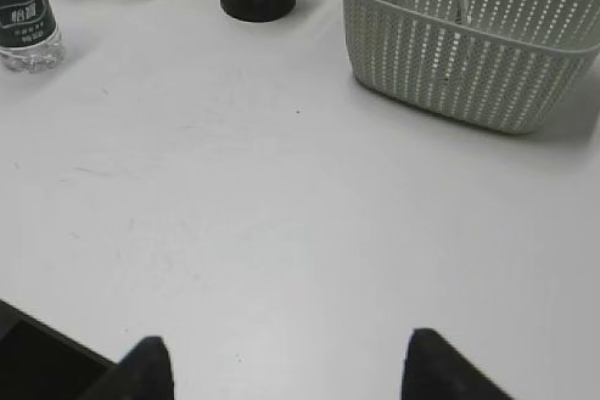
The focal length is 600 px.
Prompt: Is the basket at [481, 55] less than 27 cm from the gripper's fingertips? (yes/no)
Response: no

